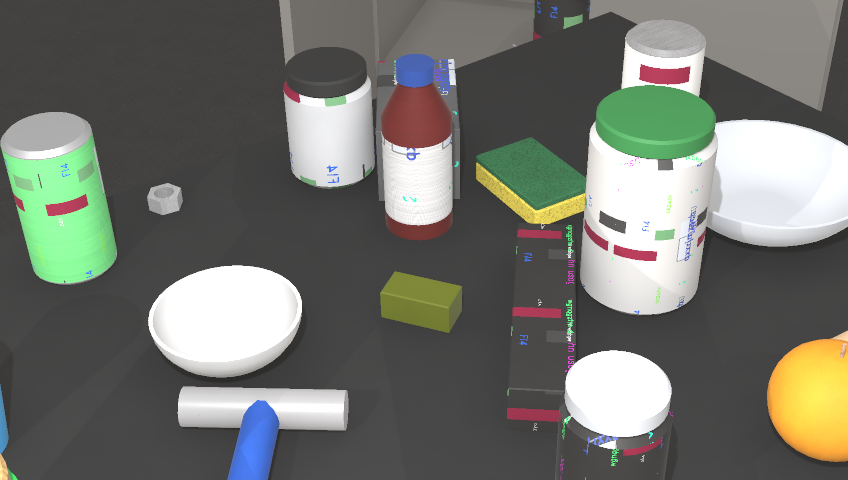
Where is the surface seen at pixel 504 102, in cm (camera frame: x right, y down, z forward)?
(7.8, -13.3, 115.9)

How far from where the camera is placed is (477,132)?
1.114 m

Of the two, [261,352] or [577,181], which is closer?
[261,352]

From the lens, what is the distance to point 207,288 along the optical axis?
0.891 metres

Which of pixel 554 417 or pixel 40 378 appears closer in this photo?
pixel 554 417

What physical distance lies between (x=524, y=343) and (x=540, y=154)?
266 millimetres

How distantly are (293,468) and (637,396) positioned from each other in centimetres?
23.8

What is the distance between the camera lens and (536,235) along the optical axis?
913 mm

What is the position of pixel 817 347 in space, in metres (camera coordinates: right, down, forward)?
(0.247, 0.068, 0.752)

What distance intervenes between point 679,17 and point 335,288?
957mm

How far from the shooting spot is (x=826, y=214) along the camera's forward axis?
97.9cm

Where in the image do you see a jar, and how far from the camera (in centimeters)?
[614, 419], 65.0 centimeters

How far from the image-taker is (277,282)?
2.893 ft

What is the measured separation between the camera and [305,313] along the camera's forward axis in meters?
0.902

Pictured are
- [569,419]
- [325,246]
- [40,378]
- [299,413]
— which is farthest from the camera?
[325,246]

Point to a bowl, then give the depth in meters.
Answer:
(226, 320), 0.890 meters

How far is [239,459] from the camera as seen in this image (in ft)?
2.451

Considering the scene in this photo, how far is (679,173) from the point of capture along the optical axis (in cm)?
81.3

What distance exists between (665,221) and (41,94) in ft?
8.180
